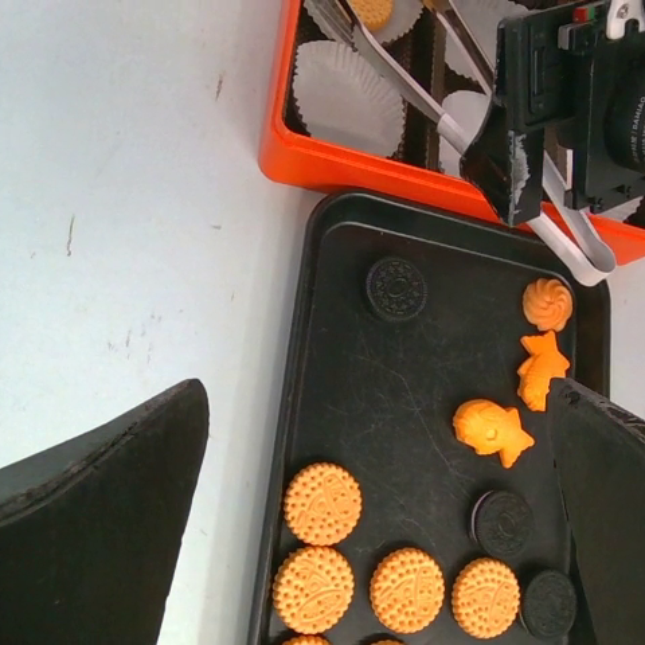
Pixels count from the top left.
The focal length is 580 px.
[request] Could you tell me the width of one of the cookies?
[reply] That'd be about 0.047 m.
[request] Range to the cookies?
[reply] Roughly 0.346 m.
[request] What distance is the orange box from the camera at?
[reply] The orange box sits about 0.359 m away.
